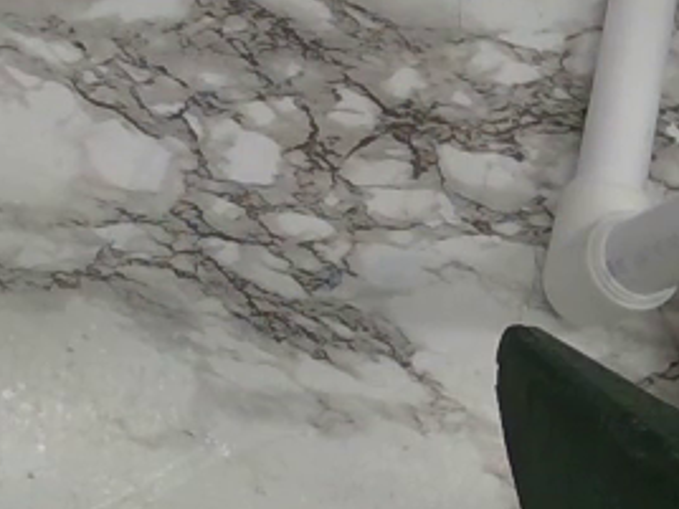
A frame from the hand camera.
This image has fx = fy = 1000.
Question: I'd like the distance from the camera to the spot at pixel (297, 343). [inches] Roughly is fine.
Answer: about 14 inches

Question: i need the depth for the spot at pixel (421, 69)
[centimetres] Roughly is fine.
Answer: about 39 centimetres

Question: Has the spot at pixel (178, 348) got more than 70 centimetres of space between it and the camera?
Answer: nope

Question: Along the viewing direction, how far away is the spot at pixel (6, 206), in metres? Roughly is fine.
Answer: about 0.34 metres

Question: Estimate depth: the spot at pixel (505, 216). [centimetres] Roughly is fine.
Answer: about 38 centimetres

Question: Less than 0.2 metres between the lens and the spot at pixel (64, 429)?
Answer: nope

